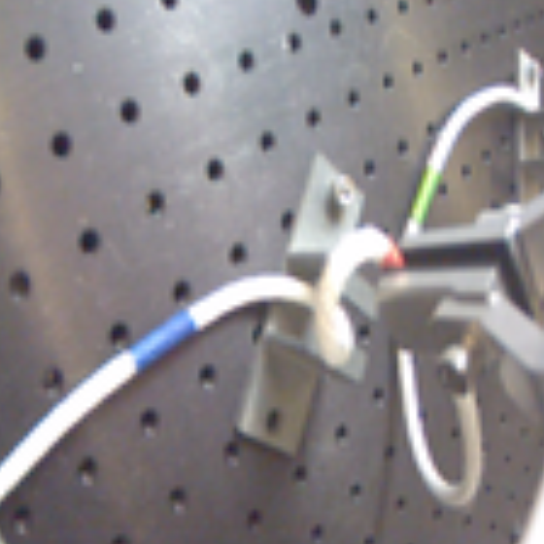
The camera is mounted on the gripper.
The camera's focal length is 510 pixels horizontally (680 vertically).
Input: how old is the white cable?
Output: can't tell from the photo
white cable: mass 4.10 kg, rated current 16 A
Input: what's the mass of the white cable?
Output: 4.10 kg
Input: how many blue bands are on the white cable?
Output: there's one blue band.
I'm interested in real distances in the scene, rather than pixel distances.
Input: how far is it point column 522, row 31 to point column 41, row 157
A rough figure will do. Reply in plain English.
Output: Between point column 522, row 31 and point column 41, row 157, the distance is 31 centimeters.
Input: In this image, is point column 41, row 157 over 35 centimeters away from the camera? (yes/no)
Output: No.
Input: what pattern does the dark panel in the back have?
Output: rows of small round holes
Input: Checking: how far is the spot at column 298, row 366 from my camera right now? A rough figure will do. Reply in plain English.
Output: Measured from the camera, the spot at column 298, row 366 is 20 centimeters away.
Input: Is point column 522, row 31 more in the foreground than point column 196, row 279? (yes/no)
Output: No.
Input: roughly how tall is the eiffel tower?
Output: about 330 metres
